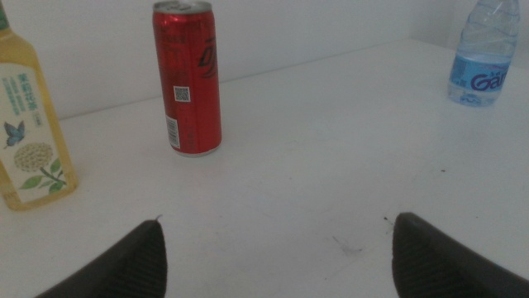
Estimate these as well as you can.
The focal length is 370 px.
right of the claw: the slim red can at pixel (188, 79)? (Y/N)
N
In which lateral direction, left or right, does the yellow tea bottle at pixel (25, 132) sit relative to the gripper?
left
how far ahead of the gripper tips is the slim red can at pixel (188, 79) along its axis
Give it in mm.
248 mm
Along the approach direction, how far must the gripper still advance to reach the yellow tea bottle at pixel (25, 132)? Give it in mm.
186 mm
